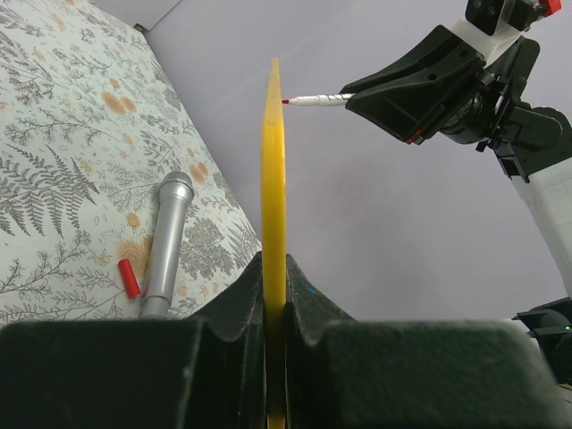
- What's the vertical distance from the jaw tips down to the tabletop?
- 21.9 centimeters
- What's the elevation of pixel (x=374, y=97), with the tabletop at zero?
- 30.5 centimeters
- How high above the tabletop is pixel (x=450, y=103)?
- 36.6 centimeters
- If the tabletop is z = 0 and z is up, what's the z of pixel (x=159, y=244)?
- 2.3 centimeters
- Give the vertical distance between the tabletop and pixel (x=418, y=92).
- 34.3 centimeters
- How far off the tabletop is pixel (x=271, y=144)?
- 25.4 centimeters
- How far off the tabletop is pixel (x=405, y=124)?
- 32.1 centimeters
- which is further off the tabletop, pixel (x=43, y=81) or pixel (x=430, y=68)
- pixel (x=430, y=68)
